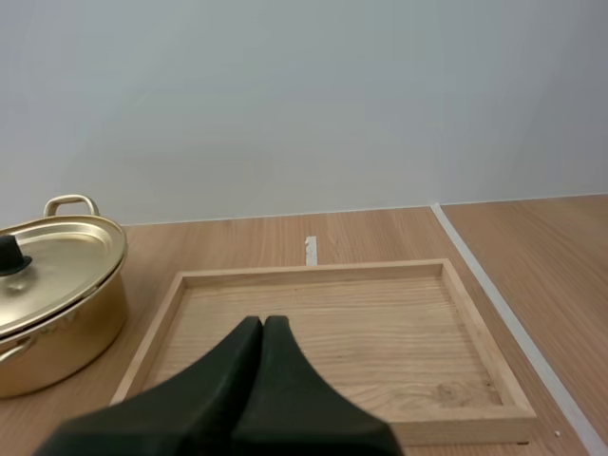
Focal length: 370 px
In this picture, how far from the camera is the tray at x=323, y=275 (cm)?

34.9

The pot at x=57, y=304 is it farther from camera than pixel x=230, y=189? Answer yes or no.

No

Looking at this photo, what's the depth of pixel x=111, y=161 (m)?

0.453

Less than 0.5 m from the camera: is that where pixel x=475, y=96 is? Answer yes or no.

Yes

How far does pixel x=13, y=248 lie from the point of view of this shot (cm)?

28.2

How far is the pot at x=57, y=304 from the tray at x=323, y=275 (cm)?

21.1

